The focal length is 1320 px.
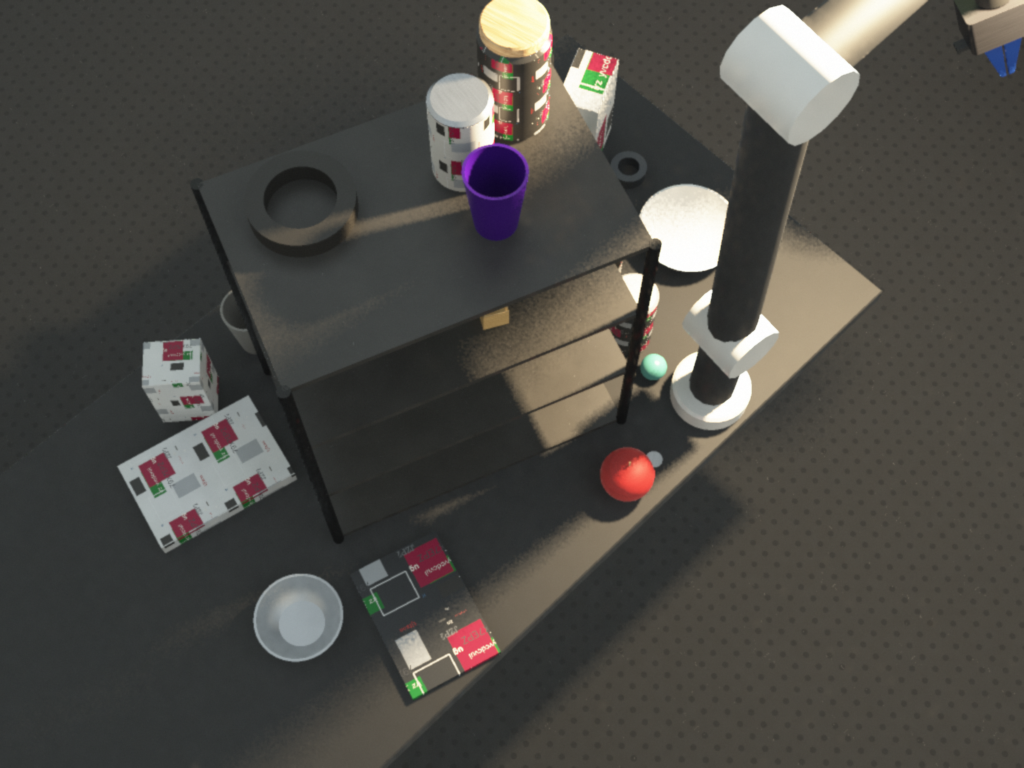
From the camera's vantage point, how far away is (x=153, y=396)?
1.709 m

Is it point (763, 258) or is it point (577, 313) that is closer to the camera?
point (763, 258)

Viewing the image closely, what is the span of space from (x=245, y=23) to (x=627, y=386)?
71.05 inches

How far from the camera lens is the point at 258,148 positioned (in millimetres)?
2928

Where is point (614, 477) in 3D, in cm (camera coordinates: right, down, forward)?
(13.1, 12.0, 169.2)

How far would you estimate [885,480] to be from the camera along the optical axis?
8.538 ft

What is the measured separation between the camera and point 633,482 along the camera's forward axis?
1688 mm

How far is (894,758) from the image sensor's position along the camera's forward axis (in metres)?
2.379

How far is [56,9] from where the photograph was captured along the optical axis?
10.137 feet

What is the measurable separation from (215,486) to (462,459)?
1.064ft

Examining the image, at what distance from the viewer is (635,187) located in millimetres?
1944

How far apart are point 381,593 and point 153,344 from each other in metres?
0.435

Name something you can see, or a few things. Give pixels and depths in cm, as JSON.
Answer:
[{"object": "box", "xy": [180, 380], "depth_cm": 168.2}]

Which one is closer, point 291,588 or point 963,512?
point 291,588

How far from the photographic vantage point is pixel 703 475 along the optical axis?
260.6 centimetres

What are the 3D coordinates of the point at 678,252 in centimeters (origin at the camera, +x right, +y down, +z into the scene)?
(23.9, -18.9, 189.4)

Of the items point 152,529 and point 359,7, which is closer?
point 152,529

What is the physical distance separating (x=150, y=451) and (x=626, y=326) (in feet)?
2.133
